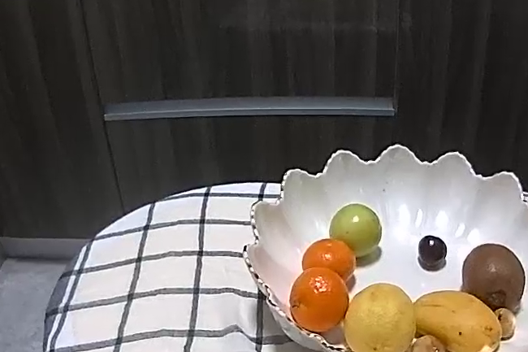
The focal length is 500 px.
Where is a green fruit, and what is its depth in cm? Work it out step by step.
Location: (355, 229)
Edge pixels: (336, 211), (379, 246)
Apparent span = √((379 - 336)² + (246 - 211)²) = 55 px
Real span ≈ 5.1 cm
Depth = focal length · real span / apparent span = 500 · 5.1 / 55 = 46.4 cm
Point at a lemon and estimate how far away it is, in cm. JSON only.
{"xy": [378, 321], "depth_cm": 33.7}
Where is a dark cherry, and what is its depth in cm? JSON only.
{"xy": [432, 251], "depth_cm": 43.3}
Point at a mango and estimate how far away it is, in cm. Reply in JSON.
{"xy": [456, 323], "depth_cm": 34.5}
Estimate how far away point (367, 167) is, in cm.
50.3
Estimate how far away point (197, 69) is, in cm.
93.5
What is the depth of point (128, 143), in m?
1.047
